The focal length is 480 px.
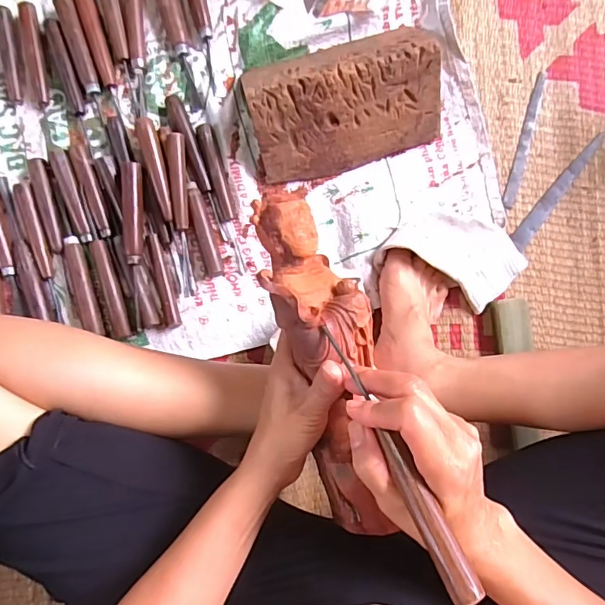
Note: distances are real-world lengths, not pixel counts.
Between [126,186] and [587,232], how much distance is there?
535 millimetres

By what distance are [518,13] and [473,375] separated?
437 millimetres

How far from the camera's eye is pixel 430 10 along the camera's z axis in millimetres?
556

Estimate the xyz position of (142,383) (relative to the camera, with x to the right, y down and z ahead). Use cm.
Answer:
(-13.3, 6.8, 40.3)

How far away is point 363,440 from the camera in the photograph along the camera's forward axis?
29.0 centimetres

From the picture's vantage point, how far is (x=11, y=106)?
1.881ft

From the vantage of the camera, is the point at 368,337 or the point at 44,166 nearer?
the point at 368,337

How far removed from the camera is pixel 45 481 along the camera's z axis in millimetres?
349

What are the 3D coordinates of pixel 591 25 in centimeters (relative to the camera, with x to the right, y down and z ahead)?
(34.1, -32.5, 57.3)

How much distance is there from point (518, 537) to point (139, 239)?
462 millimetres

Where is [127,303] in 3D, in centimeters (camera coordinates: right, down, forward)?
(-19.9, 0.2, 55.7)

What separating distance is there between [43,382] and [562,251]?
1.844 feet

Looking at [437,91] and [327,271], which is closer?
[327,271]

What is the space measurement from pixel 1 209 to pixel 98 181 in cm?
11.3

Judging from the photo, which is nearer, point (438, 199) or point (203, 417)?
point (203, 417)

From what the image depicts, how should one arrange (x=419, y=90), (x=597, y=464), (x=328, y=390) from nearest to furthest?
(x=328, y=390), (x=597, y=464), (x=419, y=90)

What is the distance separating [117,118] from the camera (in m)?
0.56

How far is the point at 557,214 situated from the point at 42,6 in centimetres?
64.4

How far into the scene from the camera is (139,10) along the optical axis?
0.57 metres

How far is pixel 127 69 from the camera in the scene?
0.57 m

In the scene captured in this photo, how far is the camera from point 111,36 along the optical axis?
0.57 meters

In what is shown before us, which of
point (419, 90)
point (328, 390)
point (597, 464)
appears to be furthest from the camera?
point (419, 90)

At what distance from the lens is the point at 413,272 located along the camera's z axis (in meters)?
0.54
